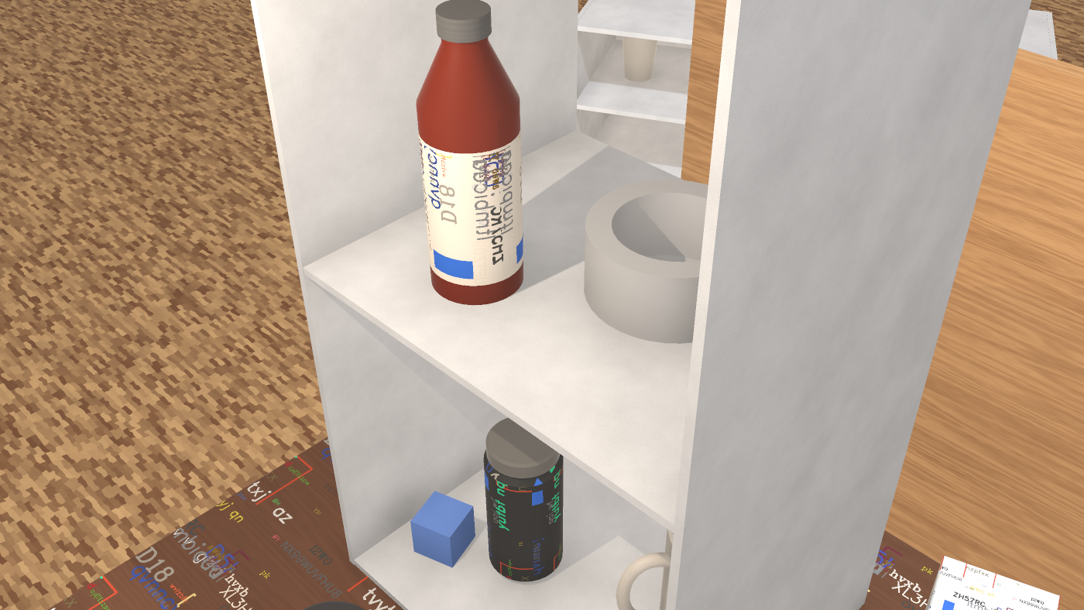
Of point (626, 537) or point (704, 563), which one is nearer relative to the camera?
point (704, 563)

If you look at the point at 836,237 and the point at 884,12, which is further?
the point at 836,237

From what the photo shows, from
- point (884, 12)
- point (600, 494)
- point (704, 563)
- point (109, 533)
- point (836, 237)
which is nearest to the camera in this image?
point (884, 12)

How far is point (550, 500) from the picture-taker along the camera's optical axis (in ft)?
2.678

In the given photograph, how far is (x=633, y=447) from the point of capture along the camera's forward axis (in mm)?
577

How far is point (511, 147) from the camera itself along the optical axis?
24.50 inches

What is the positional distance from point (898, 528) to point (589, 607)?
578mm

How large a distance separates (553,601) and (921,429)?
1.756 feet

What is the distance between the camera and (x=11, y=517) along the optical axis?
182.0 cm

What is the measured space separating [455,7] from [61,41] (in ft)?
10.404

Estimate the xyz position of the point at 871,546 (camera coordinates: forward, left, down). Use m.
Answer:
(0.798, -0.242, 0.178)

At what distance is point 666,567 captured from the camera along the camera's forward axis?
76.9cm

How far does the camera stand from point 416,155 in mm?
739

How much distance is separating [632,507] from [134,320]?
5.271 feet

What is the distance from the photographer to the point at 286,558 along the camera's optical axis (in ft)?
2.944

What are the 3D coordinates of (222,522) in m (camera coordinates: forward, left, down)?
(0.929, 0.273, 0.186)

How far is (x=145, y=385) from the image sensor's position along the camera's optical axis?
208.0 cm
